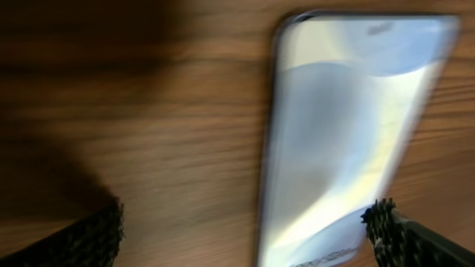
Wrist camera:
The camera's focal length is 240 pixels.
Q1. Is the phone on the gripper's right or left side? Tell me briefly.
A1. Going by the photo, right.

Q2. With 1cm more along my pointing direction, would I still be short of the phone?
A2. yes

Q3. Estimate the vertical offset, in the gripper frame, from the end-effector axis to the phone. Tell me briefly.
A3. Offset is 5.5cm up.

